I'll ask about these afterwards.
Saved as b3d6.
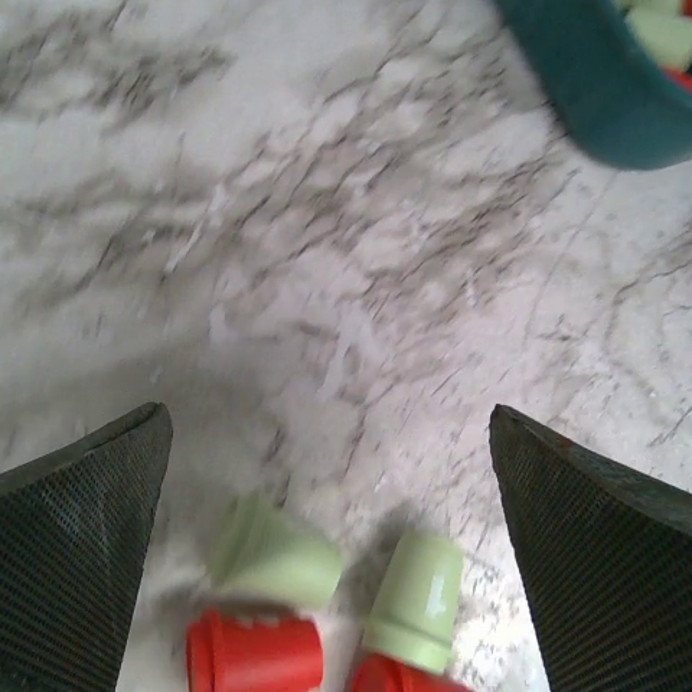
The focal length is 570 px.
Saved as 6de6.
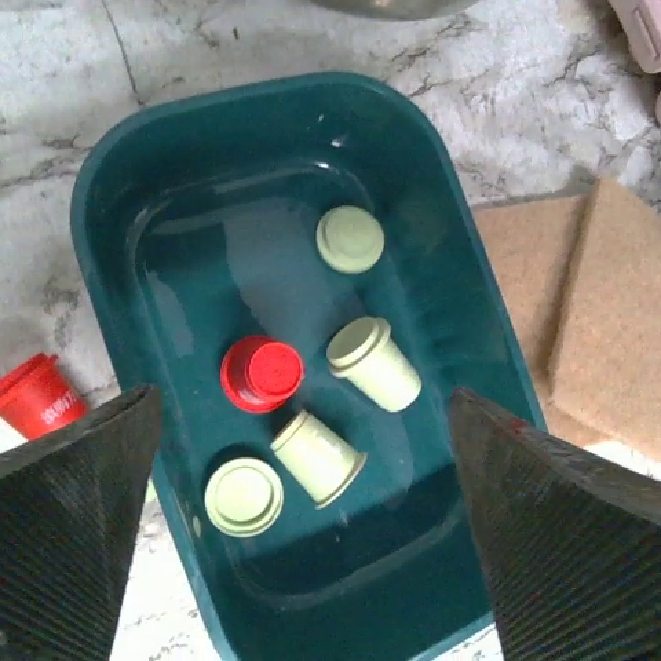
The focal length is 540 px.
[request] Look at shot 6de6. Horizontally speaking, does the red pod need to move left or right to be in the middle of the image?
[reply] right
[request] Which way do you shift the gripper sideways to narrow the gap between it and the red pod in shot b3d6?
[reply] left
